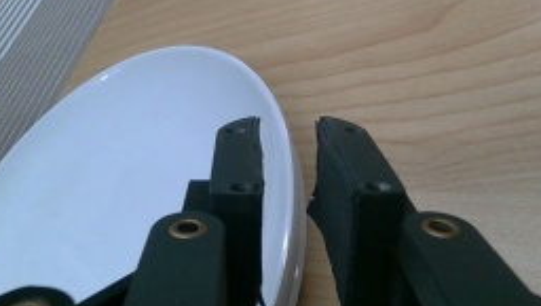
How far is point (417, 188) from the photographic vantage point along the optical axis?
153 millimetres

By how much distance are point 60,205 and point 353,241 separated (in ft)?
0.67

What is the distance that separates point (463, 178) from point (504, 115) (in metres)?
0.03

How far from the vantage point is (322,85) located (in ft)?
0.65

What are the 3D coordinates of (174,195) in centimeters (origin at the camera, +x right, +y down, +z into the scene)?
(-4.2, 1.8, 20.2)

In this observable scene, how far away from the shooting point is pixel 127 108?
0.23 meters

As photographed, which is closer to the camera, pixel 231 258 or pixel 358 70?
pixel 231 258

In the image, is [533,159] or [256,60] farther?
[256,60]

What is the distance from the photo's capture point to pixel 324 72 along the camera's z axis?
20.3 centimetres

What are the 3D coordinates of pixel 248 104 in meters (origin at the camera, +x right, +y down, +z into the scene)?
(-0.009, -0.020, 0.184)

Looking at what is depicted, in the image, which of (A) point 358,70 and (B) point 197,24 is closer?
(A) point 358,70

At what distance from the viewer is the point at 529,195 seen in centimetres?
13.5

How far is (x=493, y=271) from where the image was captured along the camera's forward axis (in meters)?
0.06

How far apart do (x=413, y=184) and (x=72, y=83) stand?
26.4cm

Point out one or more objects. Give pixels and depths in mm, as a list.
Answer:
- plate [100, 169]: 232 mm

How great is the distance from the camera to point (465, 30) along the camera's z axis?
17.6 cm

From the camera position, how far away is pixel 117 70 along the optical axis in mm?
235
